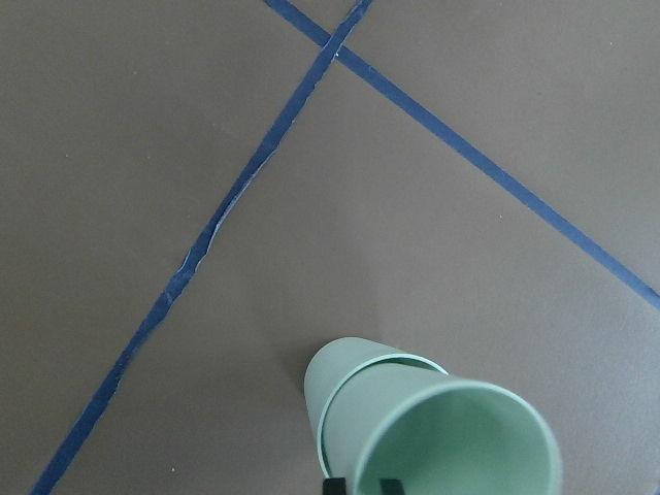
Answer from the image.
So how far away from us is the point at [339, 377] in this picture? Report lengths in centimetres.

23.4 cm

Would you say the point at [79, 473] lies more than 60 cm from where the camera is?

no

Which of the point at [406, 85] and the point at [8, 188] is the camera farther from?

the point at [406, 85]

